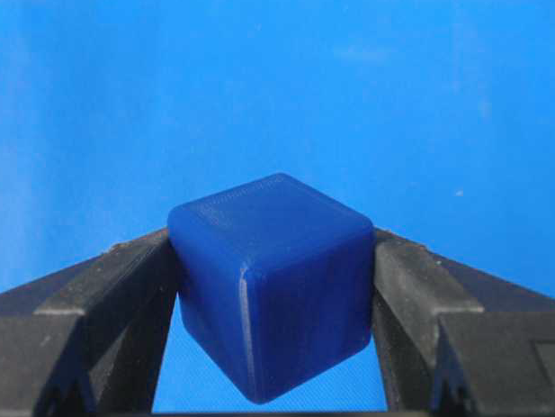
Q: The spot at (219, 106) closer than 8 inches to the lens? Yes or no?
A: No.
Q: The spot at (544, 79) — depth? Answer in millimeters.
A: Approximately 308 millimeters.
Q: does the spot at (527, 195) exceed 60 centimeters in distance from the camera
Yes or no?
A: No.
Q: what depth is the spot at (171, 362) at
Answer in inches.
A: Approximately 9.8 inches.
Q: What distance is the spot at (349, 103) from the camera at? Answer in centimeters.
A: Approximately 30.0 centimeters.
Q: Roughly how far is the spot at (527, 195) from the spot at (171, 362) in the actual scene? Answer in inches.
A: Approximately 7.2 inches.
